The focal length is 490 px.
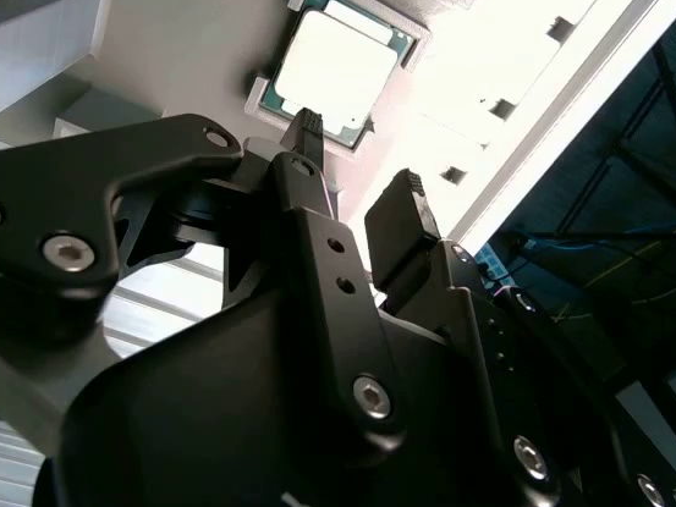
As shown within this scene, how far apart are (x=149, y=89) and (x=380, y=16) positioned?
0.107 metres

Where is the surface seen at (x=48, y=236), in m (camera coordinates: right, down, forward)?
(-0.041, -0.002, 0.067)

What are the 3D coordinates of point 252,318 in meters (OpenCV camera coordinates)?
(-0.014, 0.011, 0.080)

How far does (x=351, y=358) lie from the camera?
0.238ft

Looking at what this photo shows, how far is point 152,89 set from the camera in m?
0.218

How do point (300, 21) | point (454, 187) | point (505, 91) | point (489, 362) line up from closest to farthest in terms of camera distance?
1. point (489, 362)
2. point (300, 21)
3. point (505, 91)
4. point (454, 187)

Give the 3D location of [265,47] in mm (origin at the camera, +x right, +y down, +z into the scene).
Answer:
(-31, -90, 209)

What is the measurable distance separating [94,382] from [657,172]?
54.08 inches

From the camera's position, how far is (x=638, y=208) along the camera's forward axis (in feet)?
4.012

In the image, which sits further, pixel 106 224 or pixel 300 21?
pixel 300 21

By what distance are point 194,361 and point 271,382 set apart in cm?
1.2

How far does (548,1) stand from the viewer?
21.0 centimetres

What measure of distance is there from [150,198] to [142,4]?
0.145m

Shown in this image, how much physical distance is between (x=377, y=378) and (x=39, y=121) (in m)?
0.229

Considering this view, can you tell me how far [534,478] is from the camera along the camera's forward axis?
73 millimetres

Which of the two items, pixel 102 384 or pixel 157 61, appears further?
pixel 157 61

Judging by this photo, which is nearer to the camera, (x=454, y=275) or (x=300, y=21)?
(x=454, y=275)

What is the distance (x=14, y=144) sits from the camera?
0.232 metres

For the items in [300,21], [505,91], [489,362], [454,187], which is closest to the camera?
[489,362]

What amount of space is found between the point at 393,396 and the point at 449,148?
198mm

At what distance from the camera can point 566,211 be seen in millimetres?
1229

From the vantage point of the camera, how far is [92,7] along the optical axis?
18.7 centimetres

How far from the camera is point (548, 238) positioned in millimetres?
1238
